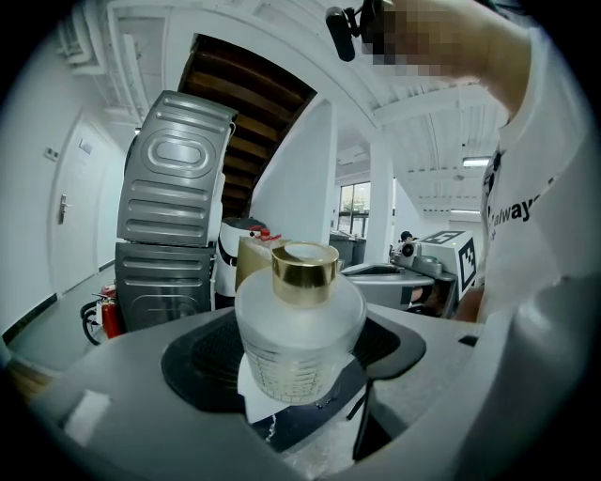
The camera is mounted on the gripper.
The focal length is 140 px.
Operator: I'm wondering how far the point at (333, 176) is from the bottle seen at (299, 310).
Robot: I get 1.25 meters.
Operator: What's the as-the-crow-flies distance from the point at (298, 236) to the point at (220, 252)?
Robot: Straight line: 0.81 meters.
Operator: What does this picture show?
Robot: A frosted, clear container with a gold-coloured collar stands in front of the camera in a white-walled indoor space.
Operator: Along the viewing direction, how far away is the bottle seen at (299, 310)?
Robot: Depth: 0.07 meters.
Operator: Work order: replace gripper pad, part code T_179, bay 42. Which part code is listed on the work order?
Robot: T_179
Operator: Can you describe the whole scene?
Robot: A fisheye view shows a bright indoor space with white walls, a white door and a staircase rising at the back. A translucent vessel with a shiny gold neck is close to the camera, with tall grey ribbed panels behind it on the left. On the right, a person in a white shirt with dark lettering has an arm raised.
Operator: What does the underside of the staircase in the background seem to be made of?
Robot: Dark brown wood
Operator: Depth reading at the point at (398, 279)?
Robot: The depth is 0.12 meters.
